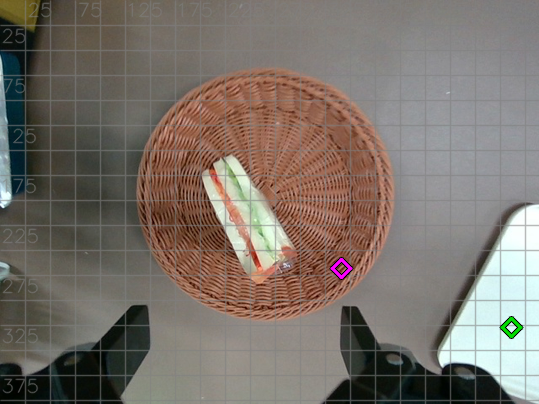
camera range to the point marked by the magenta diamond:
40.2cm
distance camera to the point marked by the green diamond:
45.3cm
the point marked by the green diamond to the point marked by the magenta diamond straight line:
27.0cm
